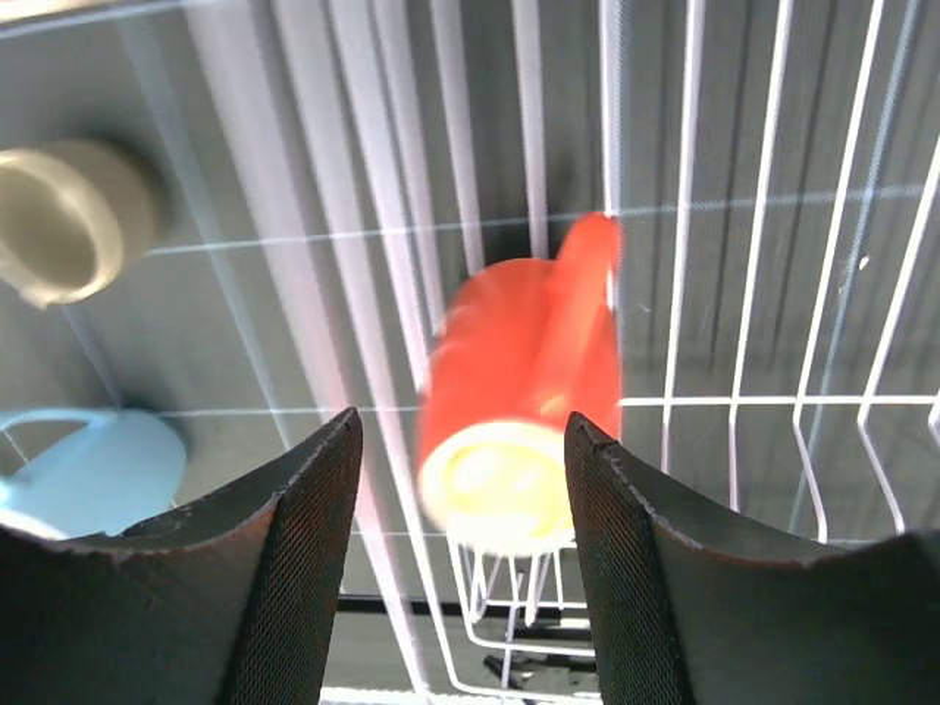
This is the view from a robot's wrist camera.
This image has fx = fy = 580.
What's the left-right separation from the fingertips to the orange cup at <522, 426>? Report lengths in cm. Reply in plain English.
Taken left-right from the claw, the orange cup at <522, 426> is located 2 centimeters right.
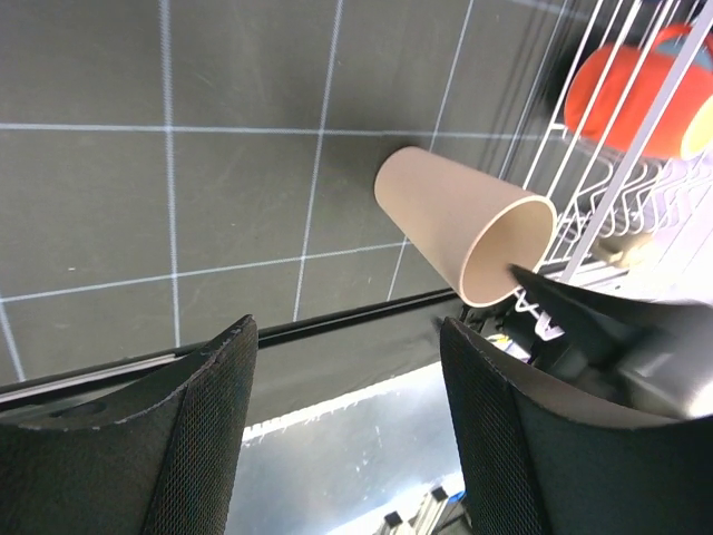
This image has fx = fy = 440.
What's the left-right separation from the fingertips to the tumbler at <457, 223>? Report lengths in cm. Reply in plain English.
Taken left-right from the claw, the tumbler at <457, 223> is located 7 centimeters right.
